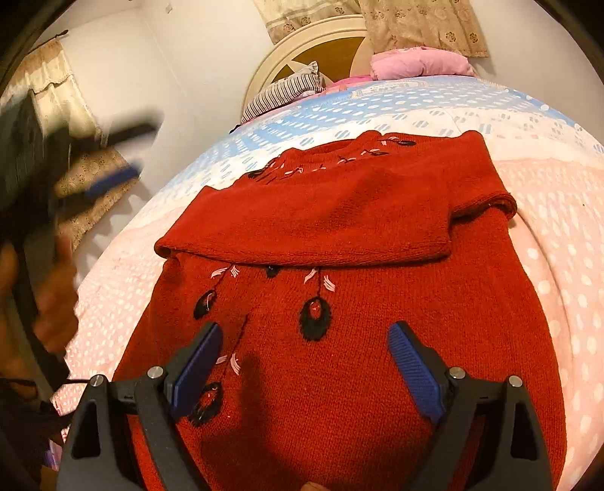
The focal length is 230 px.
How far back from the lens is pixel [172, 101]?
60 in
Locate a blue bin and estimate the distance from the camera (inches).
blue bin not visible
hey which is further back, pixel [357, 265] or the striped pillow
the striped pillow
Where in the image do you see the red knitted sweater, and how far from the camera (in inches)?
[339, 340], 5 in
